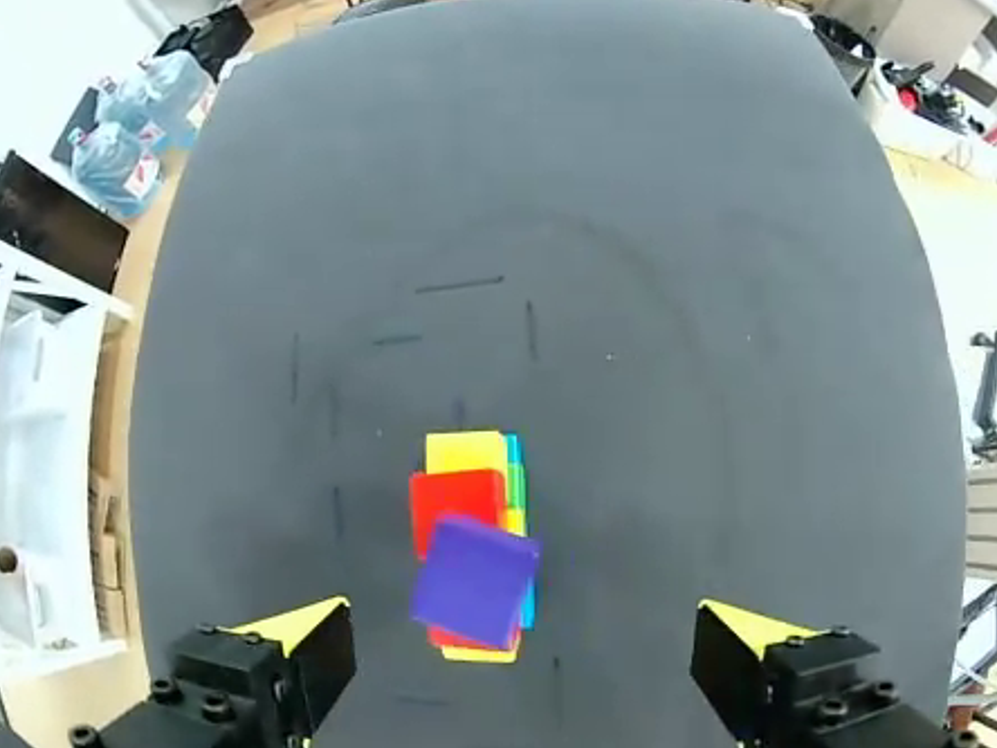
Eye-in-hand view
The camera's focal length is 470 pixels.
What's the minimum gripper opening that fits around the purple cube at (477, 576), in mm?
33 mm

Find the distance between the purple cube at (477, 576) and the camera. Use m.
0.143 m

